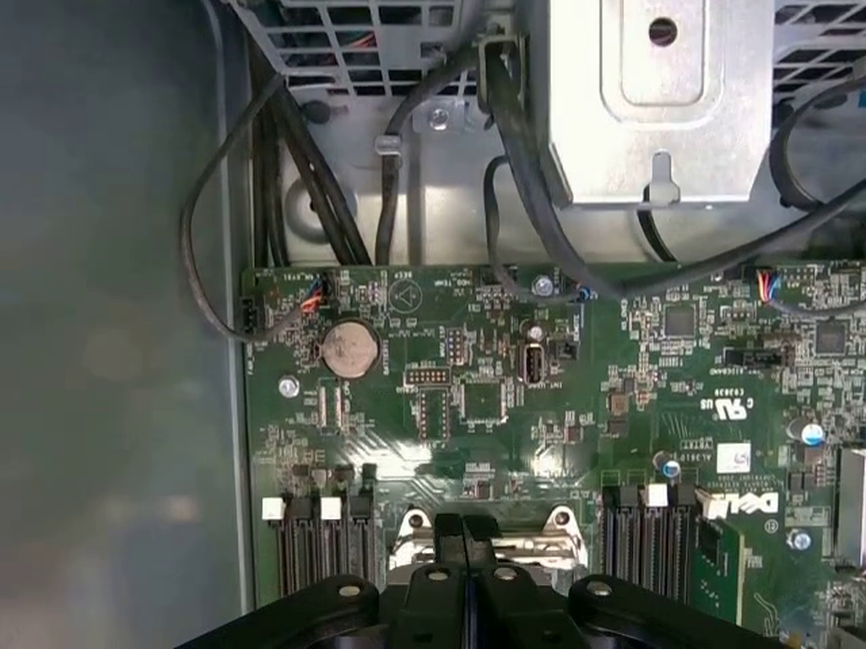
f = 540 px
In reality, the coin battery is 2.1 cm wide.
